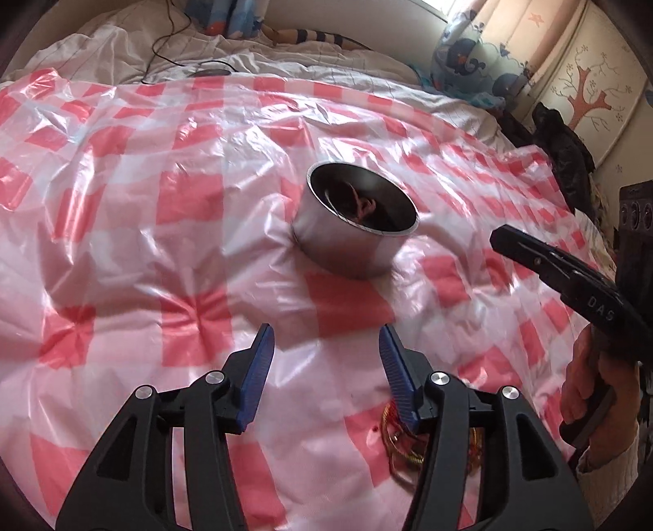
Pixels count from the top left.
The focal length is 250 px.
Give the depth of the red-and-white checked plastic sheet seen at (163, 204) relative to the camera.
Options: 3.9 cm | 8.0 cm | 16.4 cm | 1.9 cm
16.4 cm

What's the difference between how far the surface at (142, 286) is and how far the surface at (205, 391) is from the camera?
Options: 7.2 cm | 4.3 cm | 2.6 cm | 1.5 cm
7.2 cm

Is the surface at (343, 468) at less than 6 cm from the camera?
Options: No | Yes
No

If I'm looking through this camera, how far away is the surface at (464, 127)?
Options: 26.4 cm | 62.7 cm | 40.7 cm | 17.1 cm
62.7 cm

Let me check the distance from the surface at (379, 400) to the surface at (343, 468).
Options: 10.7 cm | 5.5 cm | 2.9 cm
5.5 cm

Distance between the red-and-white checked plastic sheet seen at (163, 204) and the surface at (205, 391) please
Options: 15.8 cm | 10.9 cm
15.8 cm

